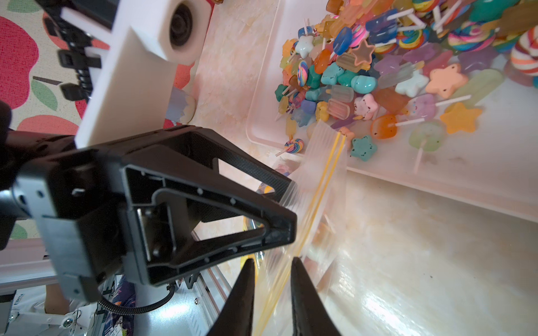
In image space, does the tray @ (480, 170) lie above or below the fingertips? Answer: above
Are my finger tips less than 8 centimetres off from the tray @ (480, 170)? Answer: no
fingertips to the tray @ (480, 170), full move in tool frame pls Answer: right by 14.6 centimetres, then up by 2.4 centimetres, then forward by 5.4 centimetres
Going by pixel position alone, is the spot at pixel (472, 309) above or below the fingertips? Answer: below
